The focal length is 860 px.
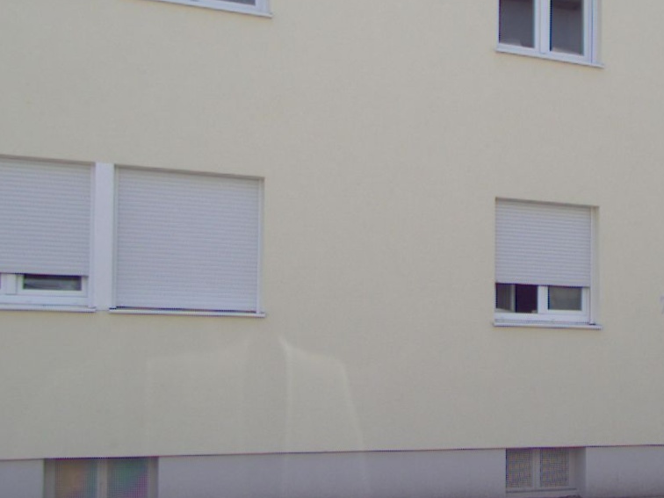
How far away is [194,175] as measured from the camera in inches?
330

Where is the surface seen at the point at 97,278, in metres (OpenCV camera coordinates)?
(-2.06, 0.27, 7.96)

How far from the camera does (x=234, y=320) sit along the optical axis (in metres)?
8.24

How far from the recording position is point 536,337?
29.5 ft

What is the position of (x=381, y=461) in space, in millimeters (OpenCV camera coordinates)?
(494, 2034, 8460)

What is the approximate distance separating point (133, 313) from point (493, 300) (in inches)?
141

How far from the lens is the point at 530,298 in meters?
9.18

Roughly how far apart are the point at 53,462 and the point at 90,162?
2.59m

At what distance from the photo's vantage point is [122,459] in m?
8.12

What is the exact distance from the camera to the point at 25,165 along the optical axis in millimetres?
7989

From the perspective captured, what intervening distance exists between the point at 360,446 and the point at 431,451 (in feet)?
2.48

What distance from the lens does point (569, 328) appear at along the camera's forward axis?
9.11 meters

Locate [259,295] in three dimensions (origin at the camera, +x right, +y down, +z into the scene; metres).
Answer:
(-0.67, 0.44, 8.31)

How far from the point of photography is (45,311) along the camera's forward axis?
7816 mm

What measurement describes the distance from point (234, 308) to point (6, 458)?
2317mm

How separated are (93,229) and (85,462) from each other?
6.65 ft

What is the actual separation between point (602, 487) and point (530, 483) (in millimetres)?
752

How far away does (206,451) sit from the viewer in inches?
317
